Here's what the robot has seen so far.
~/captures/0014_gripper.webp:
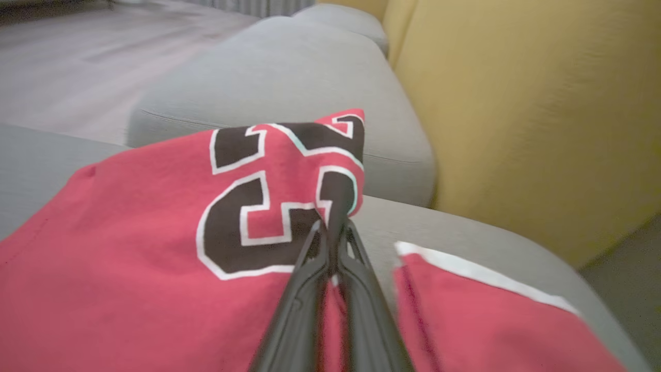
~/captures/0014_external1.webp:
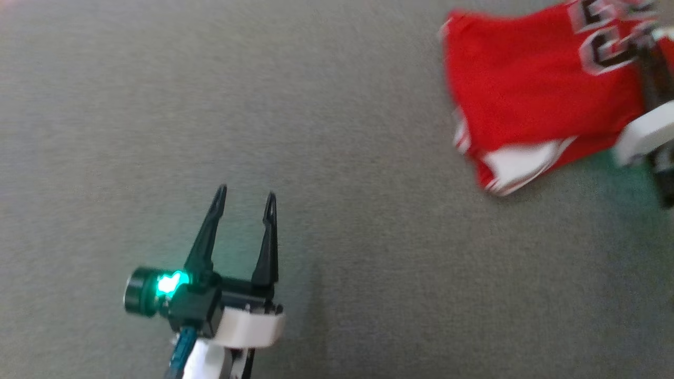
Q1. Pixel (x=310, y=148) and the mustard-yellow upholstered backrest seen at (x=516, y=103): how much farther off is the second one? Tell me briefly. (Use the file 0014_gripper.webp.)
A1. The mustard-yellow upholstered backrest seen at (x=516, y=103) is farther by 23.9 cm.

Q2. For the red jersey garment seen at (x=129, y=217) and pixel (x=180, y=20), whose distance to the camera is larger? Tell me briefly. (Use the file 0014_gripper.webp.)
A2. Pixel (x=180, y=20), it's more distant.

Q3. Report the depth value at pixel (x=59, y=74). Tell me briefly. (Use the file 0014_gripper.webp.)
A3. I'd estimate 109.4 cm.

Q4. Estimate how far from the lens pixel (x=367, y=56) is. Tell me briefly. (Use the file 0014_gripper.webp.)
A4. Depth: 81.0 cm.

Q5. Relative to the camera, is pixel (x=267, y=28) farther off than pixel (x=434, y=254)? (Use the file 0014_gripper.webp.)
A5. Yep.

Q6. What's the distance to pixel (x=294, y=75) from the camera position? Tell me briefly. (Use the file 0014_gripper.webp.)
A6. Somewhere near 51.7 cm.

